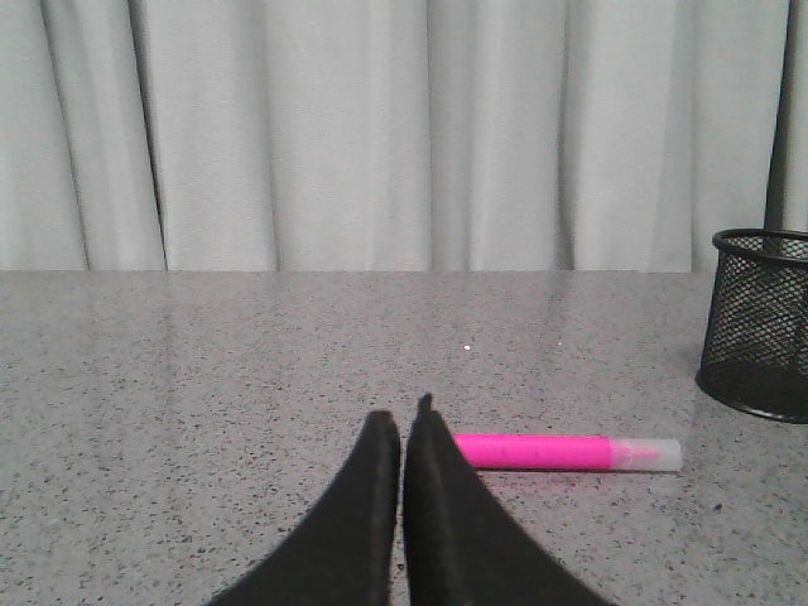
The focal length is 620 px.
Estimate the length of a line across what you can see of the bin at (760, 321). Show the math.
Physical size ≈ 12.1 cm
Edges: (751, 229), (751, 413)
Size in the image = 413 - 229 = 184 px
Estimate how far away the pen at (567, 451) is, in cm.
30.1
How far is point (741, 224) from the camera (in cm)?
70.7
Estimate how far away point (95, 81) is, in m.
0.547
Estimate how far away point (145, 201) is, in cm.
58.9
